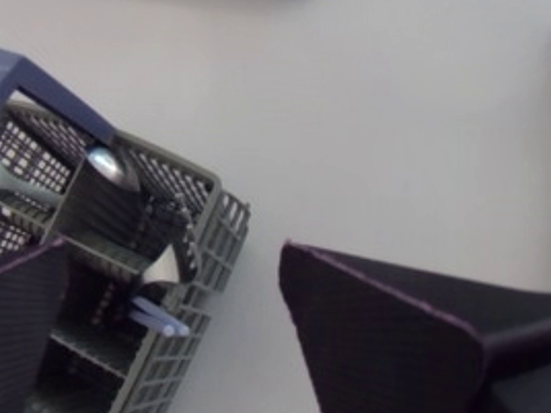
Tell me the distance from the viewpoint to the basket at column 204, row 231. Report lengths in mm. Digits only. 221
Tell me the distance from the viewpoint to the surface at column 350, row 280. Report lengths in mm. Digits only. 84
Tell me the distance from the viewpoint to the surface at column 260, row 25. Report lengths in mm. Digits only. 384
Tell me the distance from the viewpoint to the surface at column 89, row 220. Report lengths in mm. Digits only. 253
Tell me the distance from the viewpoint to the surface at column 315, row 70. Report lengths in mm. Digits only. 370
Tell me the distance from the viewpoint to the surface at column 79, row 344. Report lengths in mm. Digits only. 222
